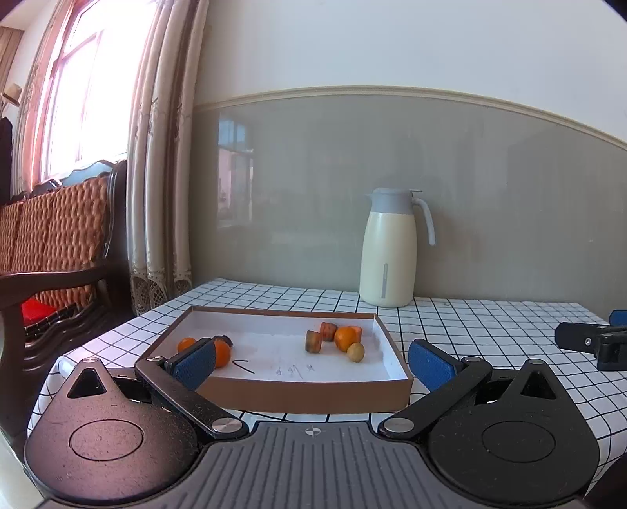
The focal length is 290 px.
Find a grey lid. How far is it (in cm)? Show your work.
Position in the image: (392, 201)
Opposite edges: (371, 199), (411, 202)
Apparent size = sqrt((411 - 371)^2 + (202 - 199)^2) = 40 px
Actual size ≈ 9.3 cm
Distance = focal length * actual size / apparent size = 290 * 9.3 / 40 = 67.4 cm
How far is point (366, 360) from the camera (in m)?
0.433
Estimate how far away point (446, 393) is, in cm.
7.3
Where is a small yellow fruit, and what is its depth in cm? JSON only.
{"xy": [356, 351], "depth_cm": 42.1}
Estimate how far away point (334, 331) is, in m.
0.488
